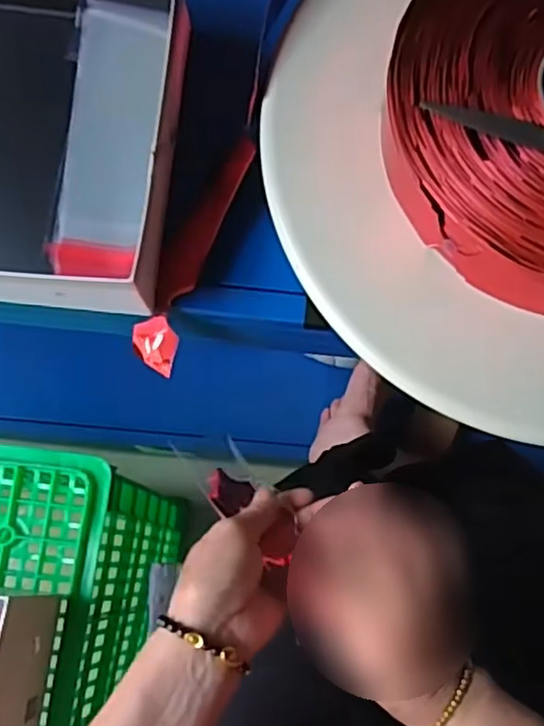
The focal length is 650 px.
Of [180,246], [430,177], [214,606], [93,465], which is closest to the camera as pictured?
[214,606]

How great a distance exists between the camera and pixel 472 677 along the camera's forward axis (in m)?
0.358

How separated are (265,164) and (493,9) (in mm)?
171

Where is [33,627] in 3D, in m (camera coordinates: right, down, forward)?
(-0.205, 0.230, 0.562)

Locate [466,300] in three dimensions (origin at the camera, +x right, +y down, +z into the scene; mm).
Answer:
(124, -39, 409)

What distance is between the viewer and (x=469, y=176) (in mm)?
395

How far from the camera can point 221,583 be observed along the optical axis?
1.148 feet

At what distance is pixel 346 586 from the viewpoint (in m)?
0.371

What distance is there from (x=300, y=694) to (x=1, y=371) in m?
0.721

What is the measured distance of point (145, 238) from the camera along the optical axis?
412 mm

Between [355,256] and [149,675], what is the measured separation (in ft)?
0.900

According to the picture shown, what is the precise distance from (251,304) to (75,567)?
1.120 feet

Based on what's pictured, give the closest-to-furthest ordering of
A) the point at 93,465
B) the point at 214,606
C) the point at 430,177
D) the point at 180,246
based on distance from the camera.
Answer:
the point at 214,606 < the point at 430,177 < the point at 180,246 < the point at 93,465

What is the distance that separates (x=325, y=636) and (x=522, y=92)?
0.354m

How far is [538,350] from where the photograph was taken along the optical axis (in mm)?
405

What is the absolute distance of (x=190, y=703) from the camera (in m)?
0.327

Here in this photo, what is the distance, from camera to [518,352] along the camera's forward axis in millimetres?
405

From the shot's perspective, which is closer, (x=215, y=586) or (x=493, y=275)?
(x=215, y=586)

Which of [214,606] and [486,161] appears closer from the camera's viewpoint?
[214,606]

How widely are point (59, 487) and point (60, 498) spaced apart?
0.011 meters

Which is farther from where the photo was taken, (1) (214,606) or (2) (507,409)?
(2) (507,409)

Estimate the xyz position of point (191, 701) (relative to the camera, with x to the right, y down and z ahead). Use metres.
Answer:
(-0.043, 0.179, 0.327)

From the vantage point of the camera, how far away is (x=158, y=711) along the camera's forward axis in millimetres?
322
